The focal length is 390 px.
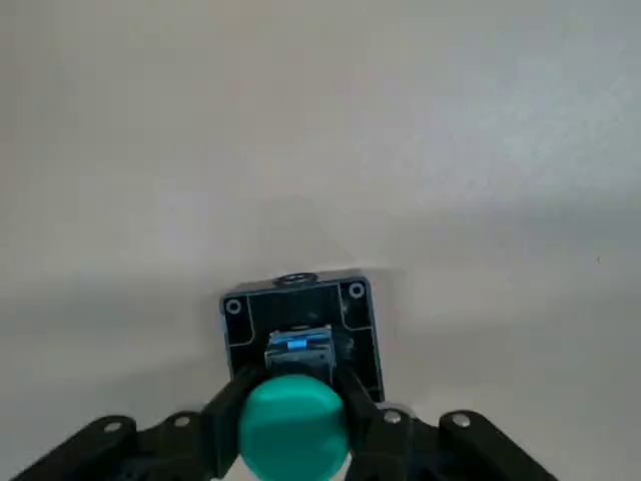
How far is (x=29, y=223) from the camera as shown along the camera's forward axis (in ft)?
0.700

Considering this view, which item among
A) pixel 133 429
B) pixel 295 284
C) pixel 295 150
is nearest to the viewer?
pixel 133 429

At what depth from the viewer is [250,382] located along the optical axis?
0.448 ft

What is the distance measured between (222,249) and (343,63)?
0.389 feet

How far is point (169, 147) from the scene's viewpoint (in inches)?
8.25

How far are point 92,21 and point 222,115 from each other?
0.086 meters

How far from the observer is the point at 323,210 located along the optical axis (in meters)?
0.210

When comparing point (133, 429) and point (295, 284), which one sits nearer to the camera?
point (133, 429)

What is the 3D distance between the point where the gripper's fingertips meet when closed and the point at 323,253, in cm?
7.4

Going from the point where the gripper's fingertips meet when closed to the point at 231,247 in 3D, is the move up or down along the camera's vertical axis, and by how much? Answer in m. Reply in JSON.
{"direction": "up", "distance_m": 0.052}

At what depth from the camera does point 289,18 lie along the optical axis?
20.5cm

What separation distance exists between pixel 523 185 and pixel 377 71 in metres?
0.099

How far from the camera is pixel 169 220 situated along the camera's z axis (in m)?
0.212

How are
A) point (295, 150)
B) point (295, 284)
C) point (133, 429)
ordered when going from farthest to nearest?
point (295, 150) → point (295, 284) → point (133, 429)

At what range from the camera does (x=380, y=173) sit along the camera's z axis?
208 millimetres

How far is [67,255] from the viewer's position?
214 millimetres

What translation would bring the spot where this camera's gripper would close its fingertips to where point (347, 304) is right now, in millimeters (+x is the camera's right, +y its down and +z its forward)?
(21, -25, 28)

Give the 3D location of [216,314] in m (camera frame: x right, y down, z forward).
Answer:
(-0.058, 0.040, 0.214)

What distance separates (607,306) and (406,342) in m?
0.111

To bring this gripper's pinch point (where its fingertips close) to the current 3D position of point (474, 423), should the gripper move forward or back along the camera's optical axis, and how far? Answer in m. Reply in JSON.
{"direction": "back", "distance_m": 0.055}

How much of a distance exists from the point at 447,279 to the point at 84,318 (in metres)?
0.202

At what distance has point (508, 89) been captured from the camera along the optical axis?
20.5cm

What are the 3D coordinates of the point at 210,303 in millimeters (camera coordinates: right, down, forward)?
(-61, 33, 213)

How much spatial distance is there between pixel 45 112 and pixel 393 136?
189 mm

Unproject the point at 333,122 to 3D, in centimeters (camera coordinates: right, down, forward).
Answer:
(0.6, -6.4, 20.7)

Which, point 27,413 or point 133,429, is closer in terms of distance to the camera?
point 133,429

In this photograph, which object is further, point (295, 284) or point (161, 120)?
point (161, 120)
